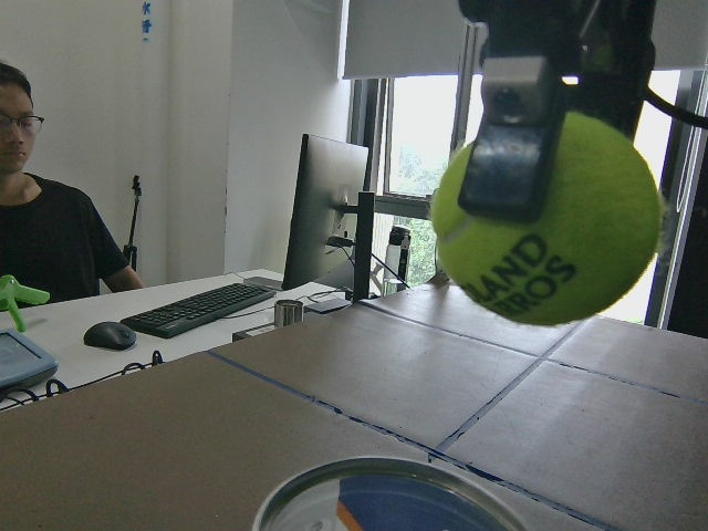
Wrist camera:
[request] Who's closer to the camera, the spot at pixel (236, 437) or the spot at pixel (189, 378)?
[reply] the spot at pixel (236, 437)
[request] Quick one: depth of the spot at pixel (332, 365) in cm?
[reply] 78 cm
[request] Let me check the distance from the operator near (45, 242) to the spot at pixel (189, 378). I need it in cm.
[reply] 93 cm
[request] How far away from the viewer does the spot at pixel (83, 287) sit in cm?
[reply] 145 cm
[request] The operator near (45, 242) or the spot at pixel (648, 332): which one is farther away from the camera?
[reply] the operator near (45, 242)
